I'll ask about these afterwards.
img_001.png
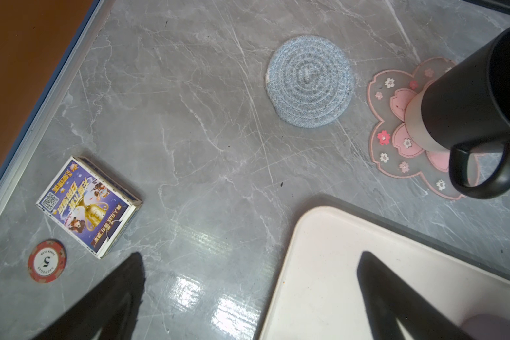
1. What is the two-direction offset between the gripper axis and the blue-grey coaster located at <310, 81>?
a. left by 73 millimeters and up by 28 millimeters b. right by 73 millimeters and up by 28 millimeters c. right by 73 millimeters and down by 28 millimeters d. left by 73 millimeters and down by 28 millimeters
b
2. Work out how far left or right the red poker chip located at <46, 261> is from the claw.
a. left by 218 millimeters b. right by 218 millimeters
a
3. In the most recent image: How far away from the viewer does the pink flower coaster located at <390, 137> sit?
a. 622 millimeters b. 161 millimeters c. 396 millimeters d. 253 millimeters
d
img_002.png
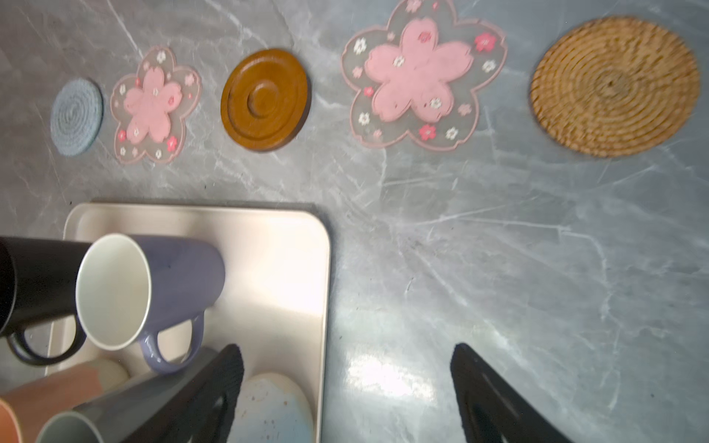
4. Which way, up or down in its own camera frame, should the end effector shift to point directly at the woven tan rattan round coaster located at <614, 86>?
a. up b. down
a
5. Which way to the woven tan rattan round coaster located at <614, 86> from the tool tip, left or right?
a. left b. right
b
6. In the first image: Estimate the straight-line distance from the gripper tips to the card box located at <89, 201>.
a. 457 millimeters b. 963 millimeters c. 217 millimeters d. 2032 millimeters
c
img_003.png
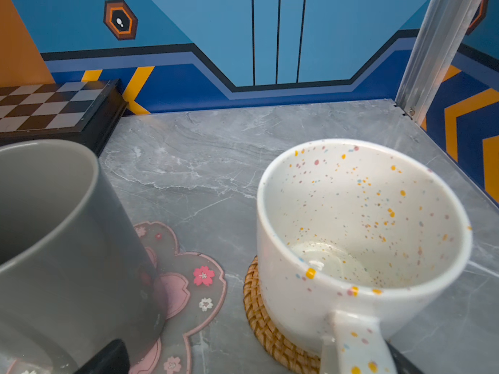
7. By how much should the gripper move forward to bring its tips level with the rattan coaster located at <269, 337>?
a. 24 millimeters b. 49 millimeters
b
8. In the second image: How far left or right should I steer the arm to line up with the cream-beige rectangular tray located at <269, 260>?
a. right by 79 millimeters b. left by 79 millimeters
b
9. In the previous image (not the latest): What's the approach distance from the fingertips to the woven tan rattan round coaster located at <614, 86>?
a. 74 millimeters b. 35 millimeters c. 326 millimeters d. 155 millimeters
d
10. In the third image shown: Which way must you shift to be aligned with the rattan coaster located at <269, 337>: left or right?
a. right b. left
a
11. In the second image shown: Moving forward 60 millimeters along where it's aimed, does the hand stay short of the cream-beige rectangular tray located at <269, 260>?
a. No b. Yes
b
